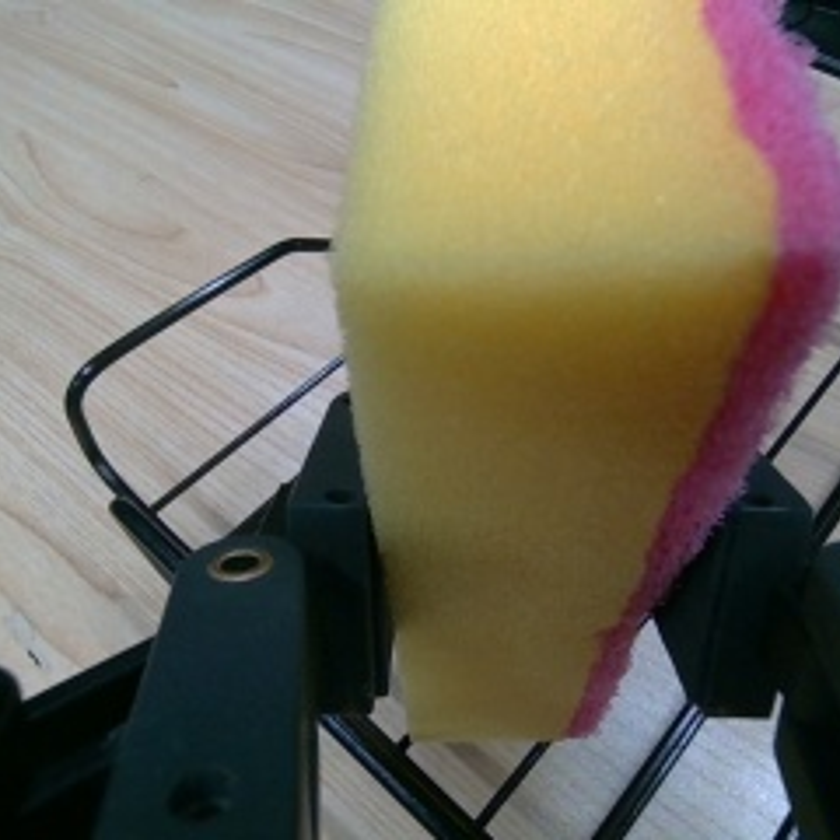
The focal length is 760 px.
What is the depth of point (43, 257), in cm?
25.5
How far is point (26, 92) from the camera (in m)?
0.315
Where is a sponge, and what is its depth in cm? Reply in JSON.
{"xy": [596, 232], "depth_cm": 3.4}
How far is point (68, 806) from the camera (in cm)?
6.1
